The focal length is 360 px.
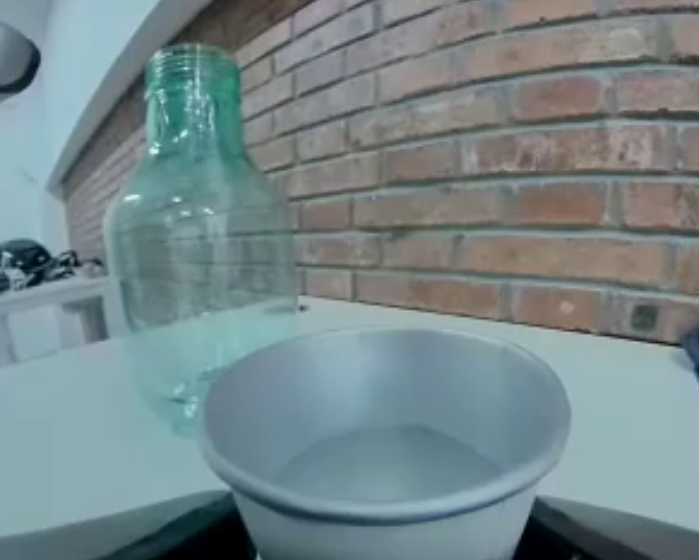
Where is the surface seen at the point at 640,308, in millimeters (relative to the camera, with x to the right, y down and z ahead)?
(294, 23, 304)

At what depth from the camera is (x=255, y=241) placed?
0.215m

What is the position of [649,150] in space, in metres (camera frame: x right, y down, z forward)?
(0.288, -0.135, 0.282)

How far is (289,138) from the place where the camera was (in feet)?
2.029

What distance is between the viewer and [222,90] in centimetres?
21.2

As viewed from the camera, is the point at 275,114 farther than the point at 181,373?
Yes

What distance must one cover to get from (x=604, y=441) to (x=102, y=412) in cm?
34.4

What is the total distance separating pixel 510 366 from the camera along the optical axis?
0.078 metres

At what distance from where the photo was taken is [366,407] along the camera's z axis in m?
0.098

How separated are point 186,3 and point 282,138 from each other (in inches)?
17.38

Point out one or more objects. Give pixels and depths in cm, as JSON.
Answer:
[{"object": "paper cup", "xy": [390, 429], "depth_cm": 9.7}, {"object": "bottle", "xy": [198, 255], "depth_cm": 20.3}]

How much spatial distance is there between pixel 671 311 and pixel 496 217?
21.5 cm

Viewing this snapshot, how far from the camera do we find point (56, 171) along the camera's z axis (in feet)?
6.589

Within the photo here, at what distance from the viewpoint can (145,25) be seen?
74.0cm

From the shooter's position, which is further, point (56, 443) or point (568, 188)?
point (568, 188)

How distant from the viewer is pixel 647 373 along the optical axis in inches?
9.26

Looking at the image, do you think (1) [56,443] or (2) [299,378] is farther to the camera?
(1) [56,443]

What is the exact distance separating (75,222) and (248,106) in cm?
221.3
